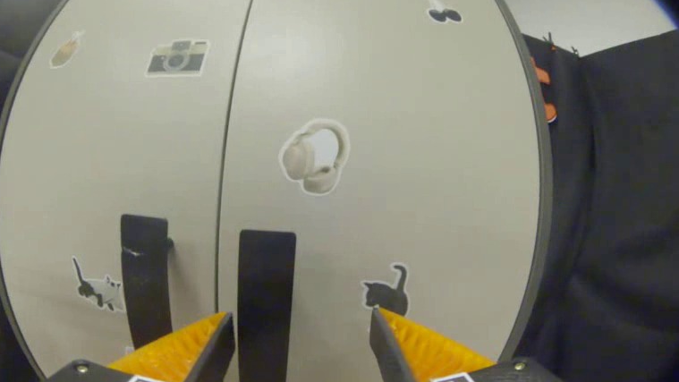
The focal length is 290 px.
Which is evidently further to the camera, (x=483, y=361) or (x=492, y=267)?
(x=492, y=267)

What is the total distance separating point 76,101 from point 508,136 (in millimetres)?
347

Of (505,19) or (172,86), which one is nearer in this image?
(172,86)

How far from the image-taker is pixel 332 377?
6.43 inches

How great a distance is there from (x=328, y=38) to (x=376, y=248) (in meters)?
0.166

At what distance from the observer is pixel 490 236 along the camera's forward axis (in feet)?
0.615

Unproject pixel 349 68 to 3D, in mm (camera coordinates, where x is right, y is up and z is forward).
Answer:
(9, 95, 179)

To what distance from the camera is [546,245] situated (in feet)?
0.632

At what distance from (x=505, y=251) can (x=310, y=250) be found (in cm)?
14.7

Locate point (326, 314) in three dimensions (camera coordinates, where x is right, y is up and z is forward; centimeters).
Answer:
(-0.7, -8.8, 16.5)

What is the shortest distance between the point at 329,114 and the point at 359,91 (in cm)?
2.8

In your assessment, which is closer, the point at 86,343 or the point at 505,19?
the point at 86,343

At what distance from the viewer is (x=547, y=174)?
7.82 inches

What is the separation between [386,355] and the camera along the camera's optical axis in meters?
0.105

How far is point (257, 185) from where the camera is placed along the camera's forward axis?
163 mm

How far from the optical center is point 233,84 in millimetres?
166

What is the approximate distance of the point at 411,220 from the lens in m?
0.178

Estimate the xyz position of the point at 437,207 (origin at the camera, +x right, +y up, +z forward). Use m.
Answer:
(0.065, -0.012, 0.181)

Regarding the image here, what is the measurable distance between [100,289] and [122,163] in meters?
0.106

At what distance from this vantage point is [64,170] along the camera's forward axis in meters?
0.139

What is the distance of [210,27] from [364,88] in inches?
5.04

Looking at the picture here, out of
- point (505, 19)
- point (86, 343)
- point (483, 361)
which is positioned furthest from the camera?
point (505, 19)

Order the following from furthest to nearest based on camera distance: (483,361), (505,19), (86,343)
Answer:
(505,19) → (86,343) → (483,361)
